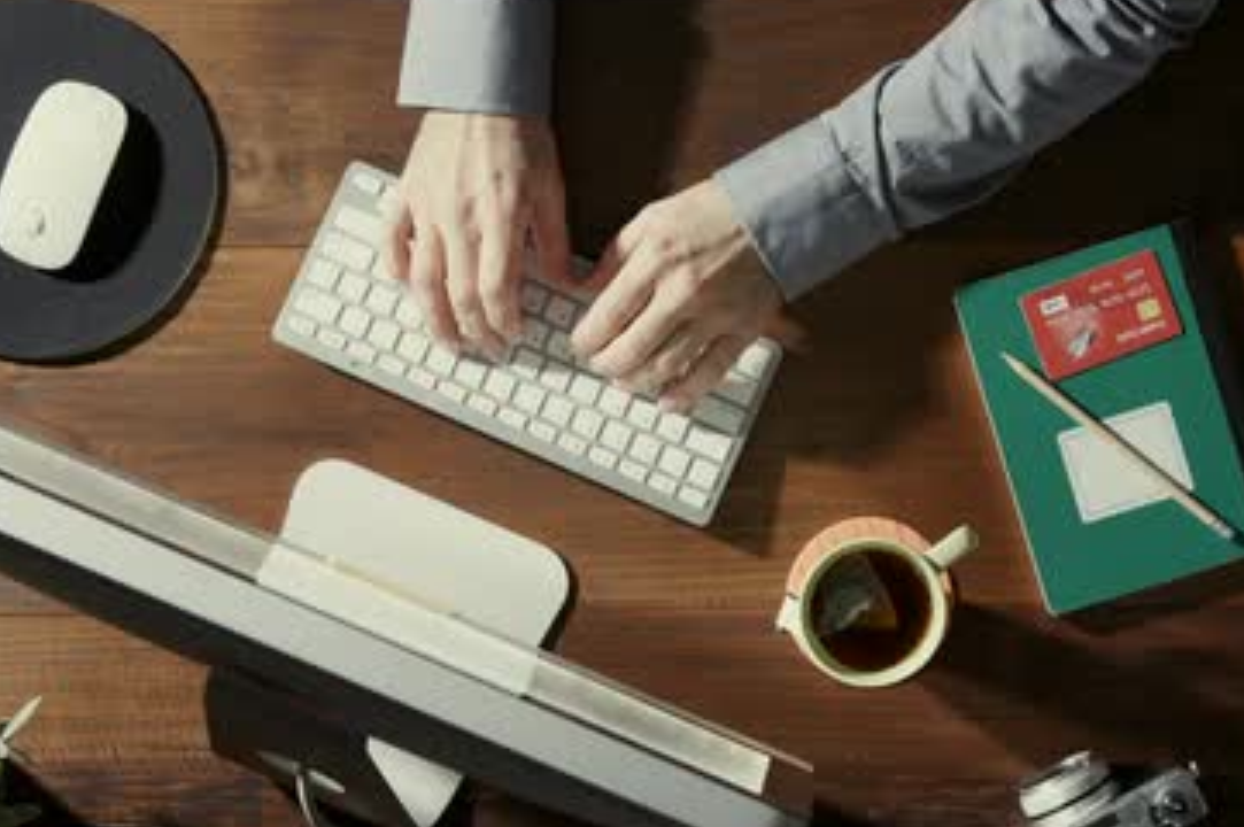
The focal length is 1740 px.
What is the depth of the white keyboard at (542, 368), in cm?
107.5
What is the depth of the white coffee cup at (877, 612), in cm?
104.3
